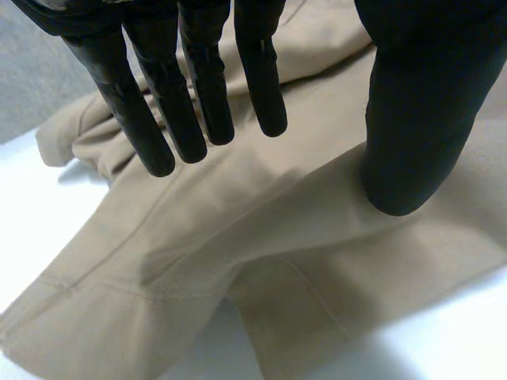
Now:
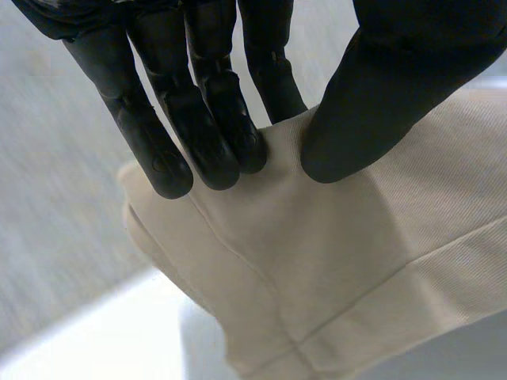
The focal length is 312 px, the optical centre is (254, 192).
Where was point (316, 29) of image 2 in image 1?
out of view
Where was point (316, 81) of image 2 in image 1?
out of view
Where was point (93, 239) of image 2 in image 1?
[19, 71]
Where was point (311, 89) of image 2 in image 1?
out of view
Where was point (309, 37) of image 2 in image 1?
out of view
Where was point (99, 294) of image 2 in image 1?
[34, 124]
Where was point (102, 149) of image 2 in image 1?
out of view
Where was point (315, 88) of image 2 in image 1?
out of view
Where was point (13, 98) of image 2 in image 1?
out of view
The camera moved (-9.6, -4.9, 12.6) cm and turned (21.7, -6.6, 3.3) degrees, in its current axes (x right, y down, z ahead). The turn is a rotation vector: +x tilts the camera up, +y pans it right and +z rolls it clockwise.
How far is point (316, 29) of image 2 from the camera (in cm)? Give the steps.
Same point in image 1: out of view, so can't triangulate
Estimated depth ≈ 68.2 cm
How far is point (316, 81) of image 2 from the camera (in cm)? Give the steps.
Same point in image 1: out of view, so can't triangulate
Estimated depth ≈ 69.3 cm
